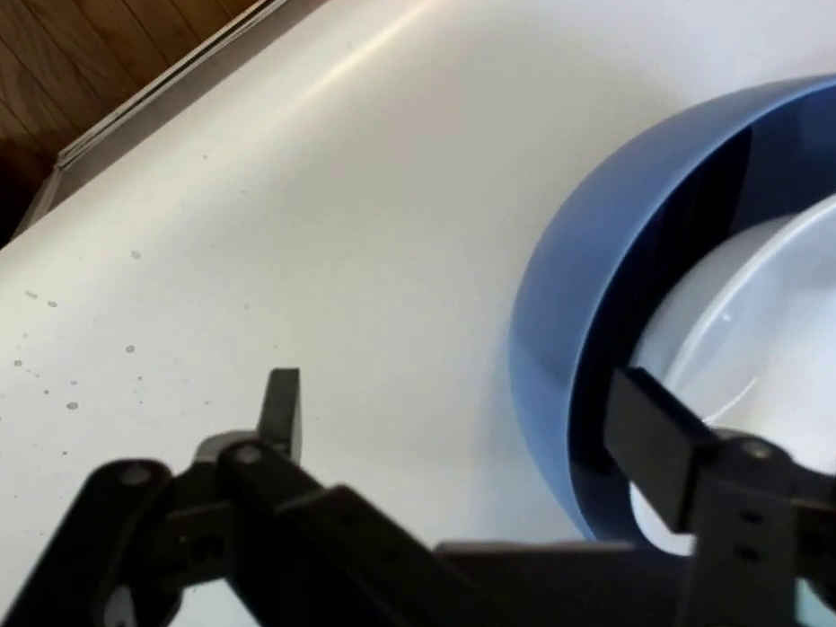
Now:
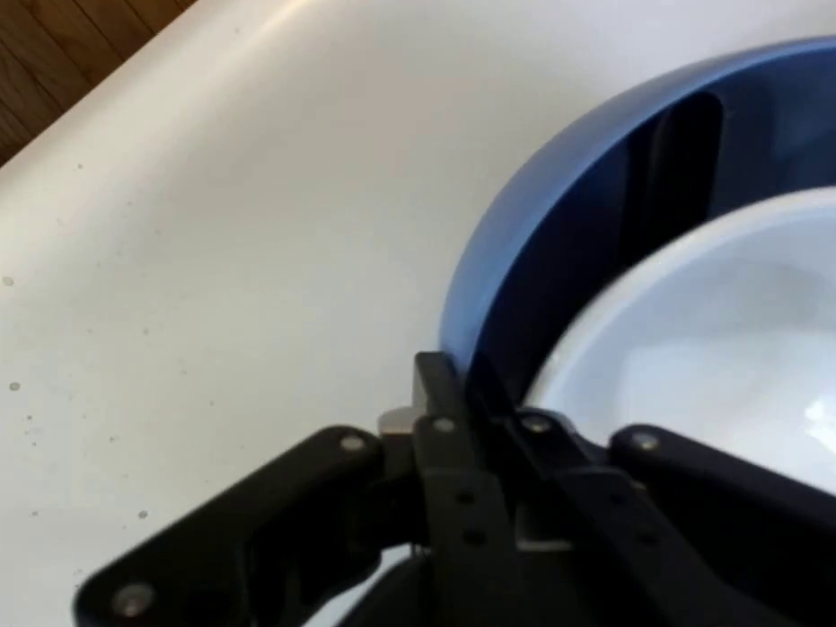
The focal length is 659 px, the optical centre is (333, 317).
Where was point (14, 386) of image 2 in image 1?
[130, 349]
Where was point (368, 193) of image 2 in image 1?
[450, 194]
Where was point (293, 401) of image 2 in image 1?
[366, 380]
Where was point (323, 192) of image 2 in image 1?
[411, 191]
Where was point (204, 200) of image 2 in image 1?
[308, 193]
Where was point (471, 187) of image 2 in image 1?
[540, 194]
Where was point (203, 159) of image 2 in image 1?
[312, 156]
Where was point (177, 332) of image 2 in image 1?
[273, 310]
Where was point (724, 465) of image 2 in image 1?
on the gripper
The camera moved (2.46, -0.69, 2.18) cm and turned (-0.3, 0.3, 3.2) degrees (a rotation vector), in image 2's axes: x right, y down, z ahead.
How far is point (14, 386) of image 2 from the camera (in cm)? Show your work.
Match in image 1: (130, 349)
Lens distortion: small
Corrected for the turn = (130, 349) rotated by (0.3, -0.3, -3.2) degrees = (128, 357)
Shift in x = 128 - 14 = 114 px
Pixels from centre = 128 - 333 = -205 px
Depth = (focal length * move right - pixels from centre * move ahead) / shift = (659 * 2.46 - (-205) * 2.18) / 114 = (1621.14 - (-446.9)) / 114 = 2068.04 / 114 = 18.1 cm
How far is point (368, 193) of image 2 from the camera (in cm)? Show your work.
Match in image 1: (450, 194)
Lens distortion: small
Corrected for the turn = (450, 194) rotated by (0.3, -0.3, -3.2) degrees = (439, 184)
Shift in x = 439 - 368 = 71 px
Pixels from centre = 439 - 333 = 106 px
Depth = (focal length * move right - pixels from centre * move ahead) / shift = (659 * 2.46 - 106 * 2.18) / 71 = (1621.14 - 231.08) / 71 = 1390.06 / 71 = 19.6 cm
